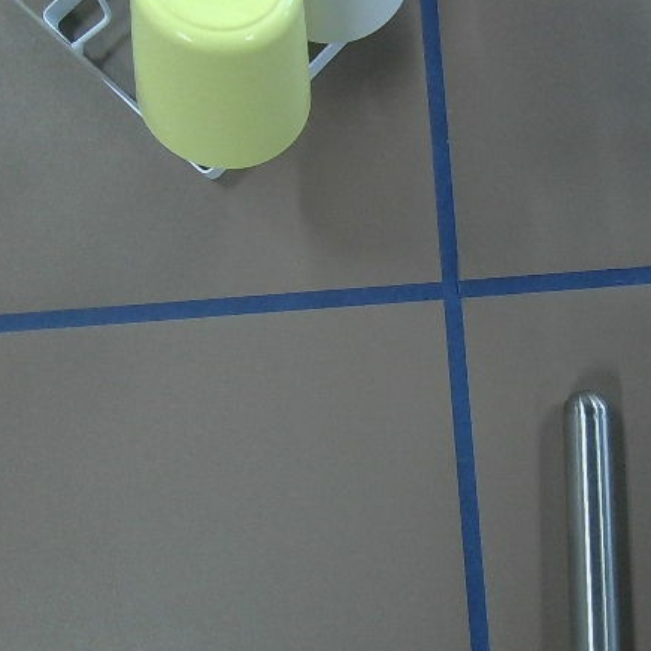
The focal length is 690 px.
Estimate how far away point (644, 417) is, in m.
0.38
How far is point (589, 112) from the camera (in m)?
0.39
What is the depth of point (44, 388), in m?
0.38
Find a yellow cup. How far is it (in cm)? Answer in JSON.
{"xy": [220, 39], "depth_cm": 23.4}
